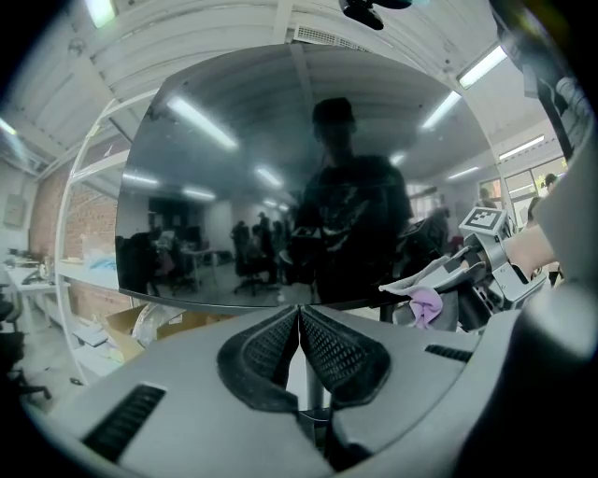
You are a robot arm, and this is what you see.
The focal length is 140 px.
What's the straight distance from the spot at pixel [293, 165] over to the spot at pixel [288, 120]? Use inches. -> around 4.2 in
